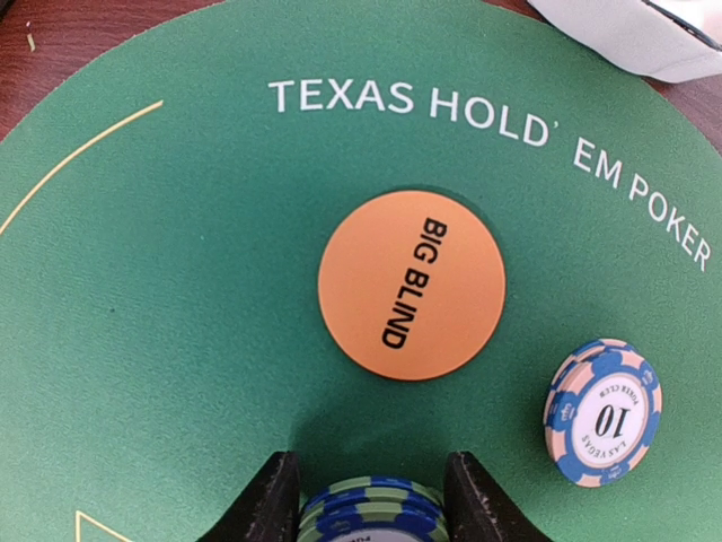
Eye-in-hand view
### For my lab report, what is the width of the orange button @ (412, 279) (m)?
I'd estimate 0.049 metres.

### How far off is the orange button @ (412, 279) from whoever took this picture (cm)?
Approximately 9.7 centimetres.

